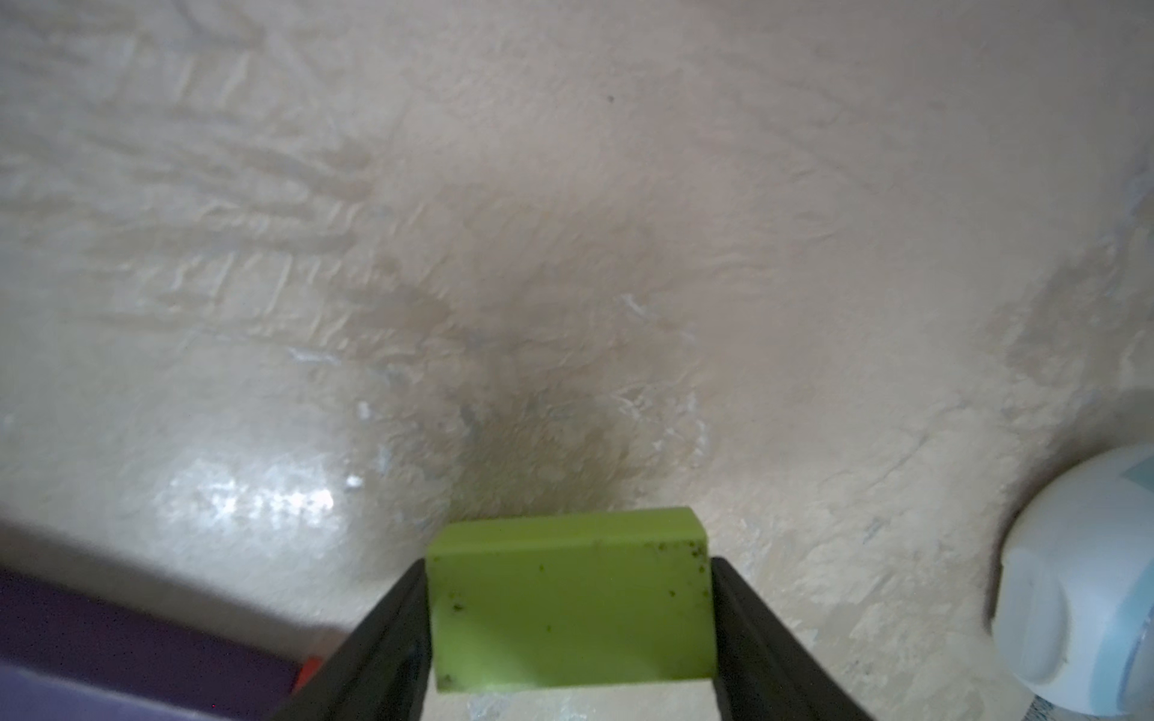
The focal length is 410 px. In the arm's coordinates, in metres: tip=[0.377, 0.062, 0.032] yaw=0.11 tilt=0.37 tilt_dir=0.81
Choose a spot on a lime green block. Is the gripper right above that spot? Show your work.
Lime green block: at (562, 599)
Going straight down, the gripper lands at: (573, 588)
Error right in the picture ≈ -0.006 m
Error up in the picture ≈ 0.009 m, ignoring height (the point only appears below the landing spot because of the viewpoint)
Picture right, in the arm's axes = (cos(yaw), sin(yaw)) = (cos(0.11), sin(0.11)) = (0.994, 0.110)
Picture up, in the arm's axes = (-sin(yaw), cos(yaw)) = (-0.110, 0.994)
Move = error right × picture right + error up × picture up = -0.006 × (0.994, 0.110) + 0.009 × (-0.110, 0.994) = (-0.007, 0.008) m
Target = tip + move = (0.377, 0.062) + (-0.007, 0.008) = (0.370, 0.070) m
Distance to move = √((-0.007)² + 0.008²) = 0.011 m
Lined up (within 0.02 m)? 0.011 < 0.02, so yes
